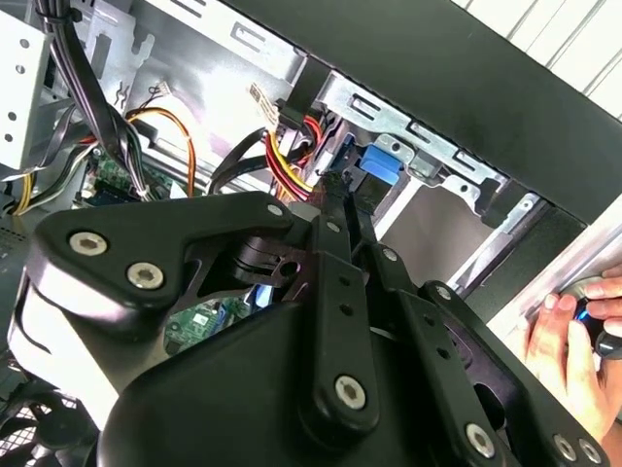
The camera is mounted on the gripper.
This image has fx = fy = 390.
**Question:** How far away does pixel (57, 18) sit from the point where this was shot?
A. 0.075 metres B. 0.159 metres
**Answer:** B. 0.159 metres

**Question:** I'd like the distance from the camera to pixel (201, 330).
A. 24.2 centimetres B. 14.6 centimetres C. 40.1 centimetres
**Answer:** C. 40.1 centimetres

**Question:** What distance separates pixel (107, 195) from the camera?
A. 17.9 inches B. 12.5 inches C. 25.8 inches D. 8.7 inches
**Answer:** B. 12.5 inches

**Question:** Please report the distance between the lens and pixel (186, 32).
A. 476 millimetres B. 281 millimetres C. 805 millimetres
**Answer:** B. 281 millimetres

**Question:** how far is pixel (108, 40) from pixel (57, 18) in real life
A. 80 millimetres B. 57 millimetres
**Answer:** A. 80 millimetres

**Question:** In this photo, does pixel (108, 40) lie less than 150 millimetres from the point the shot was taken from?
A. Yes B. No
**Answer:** B. No

